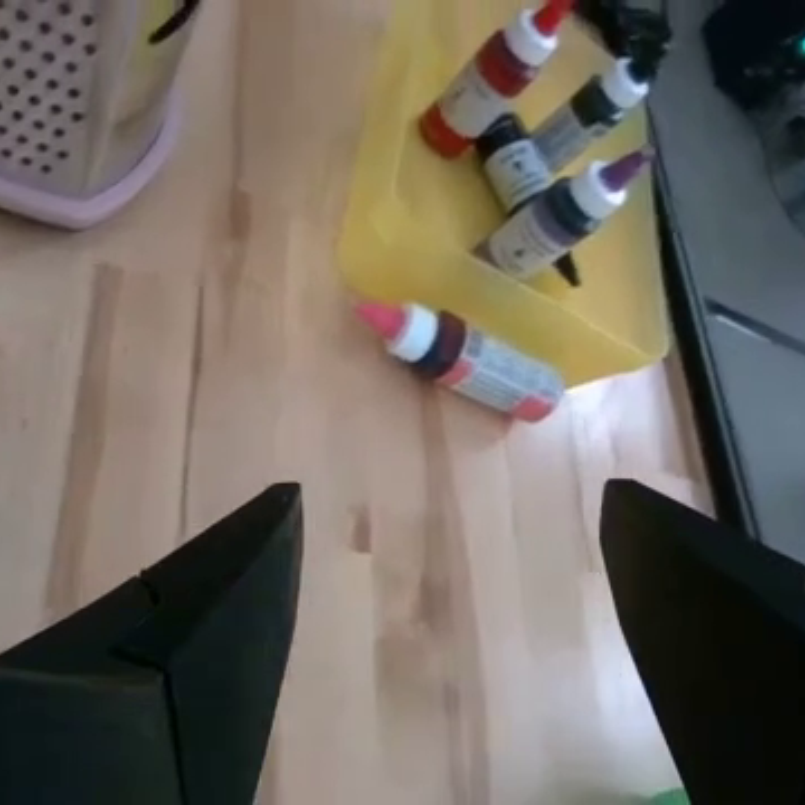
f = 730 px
Q1. Camera-to-grater @ (5, 92) range, in cm? Answer in a sentence.
A1. The camera sees the grater @ (5, 92) at a depth of 24.5 cm.

Q2. hmm, the grater @ (5, 92)... left of my hand or right? Answer in a sentence.
A2. The side of the gripper that the grater @ (5, 92) is on is the left.

Q3. Along the gripper frame's vertical axis, how far is the grater @ (5, 92) from where the gripper points, in cm? Answer in a sentence.
A3. Looking through the wrist camera, the vertical separation between the gripper's forward line and the grater @ (5, 92) is 6.6 cm up.

